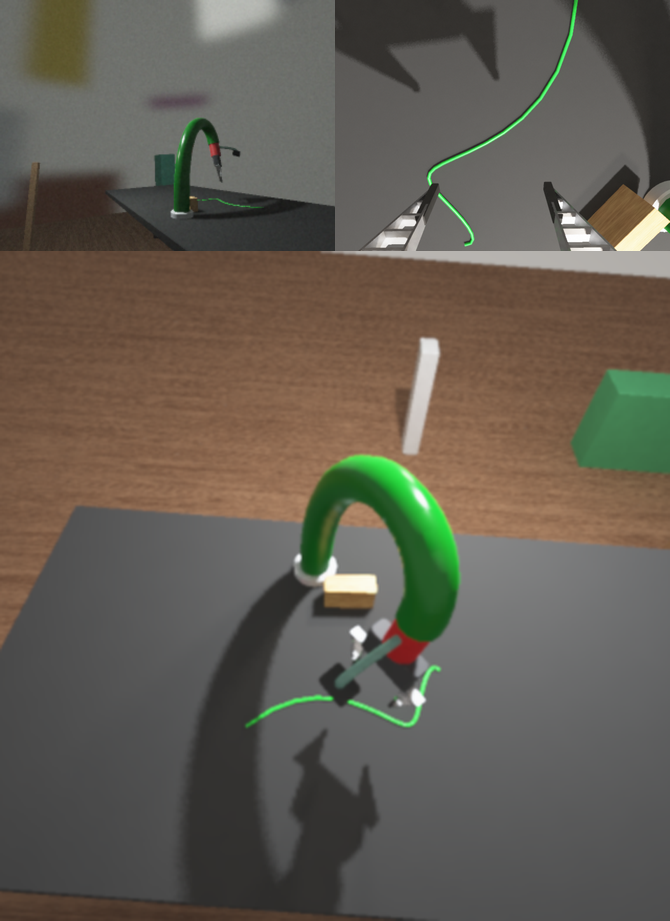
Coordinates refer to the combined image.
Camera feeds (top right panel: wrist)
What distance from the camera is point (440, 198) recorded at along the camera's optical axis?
0.857 feet

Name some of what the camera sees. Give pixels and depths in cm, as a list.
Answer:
- block [628,220]: 27.2 cm

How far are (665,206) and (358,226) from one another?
45.2 cm

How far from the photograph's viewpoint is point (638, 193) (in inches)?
12.66

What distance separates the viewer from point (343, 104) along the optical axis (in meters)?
0.214

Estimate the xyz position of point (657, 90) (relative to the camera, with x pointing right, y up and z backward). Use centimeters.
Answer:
(22.0, 5.0, -27.3)

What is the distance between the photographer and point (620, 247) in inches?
10.50

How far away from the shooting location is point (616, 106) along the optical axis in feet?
0.885

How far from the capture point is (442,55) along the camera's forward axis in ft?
0.711

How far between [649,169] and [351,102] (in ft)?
1.403

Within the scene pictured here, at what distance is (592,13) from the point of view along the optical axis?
0.754ft

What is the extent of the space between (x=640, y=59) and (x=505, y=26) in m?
0.185

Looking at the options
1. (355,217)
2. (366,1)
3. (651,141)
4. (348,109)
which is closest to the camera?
(366,1)

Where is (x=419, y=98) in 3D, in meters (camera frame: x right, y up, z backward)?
(-0.097, 0.032, -0.225)

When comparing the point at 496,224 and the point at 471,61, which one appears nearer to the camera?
the point at 471,61

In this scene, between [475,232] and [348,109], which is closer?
[348,109]

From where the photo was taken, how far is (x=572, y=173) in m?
0.289

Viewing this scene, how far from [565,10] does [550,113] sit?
123 mm
